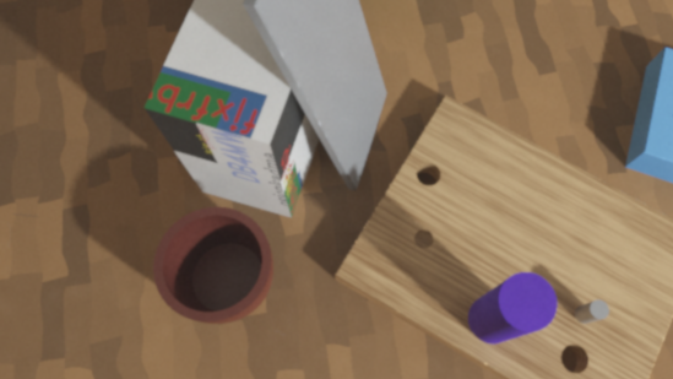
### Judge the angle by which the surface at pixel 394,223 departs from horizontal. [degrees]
0

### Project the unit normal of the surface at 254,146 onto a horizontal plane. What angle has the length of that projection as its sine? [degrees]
90

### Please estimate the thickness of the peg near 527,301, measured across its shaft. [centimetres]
2

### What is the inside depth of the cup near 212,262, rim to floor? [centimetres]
3

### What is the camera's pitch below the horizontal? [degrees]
72

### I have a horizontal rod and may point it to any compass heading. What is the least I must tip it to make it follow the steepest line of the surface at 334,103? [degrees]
77

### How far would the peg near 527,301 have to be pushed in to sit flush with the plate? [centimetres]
6

